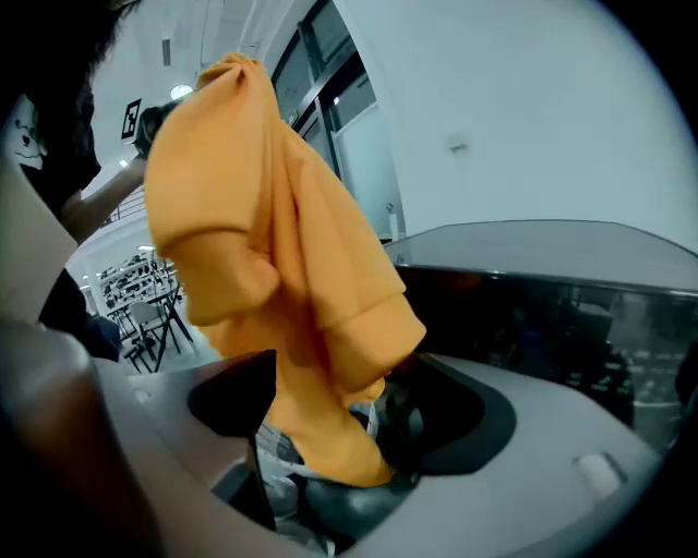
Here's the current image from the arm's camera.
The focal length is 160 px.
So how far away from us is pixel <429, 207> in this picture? 0.790 metres
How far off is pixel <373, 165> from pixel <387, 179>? 0.207 metres
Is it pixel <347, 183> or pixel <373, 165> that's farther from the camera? Pixel <347, 183>
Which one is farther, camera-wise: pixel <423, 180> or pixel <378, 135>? Pixel <378, 135>
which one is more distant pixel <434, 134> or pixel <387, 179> Pixel <387, 179>
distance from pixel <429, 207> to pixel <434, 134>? 0.378 metres
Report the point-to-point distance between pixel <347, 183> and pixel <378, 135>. 0.593 metres
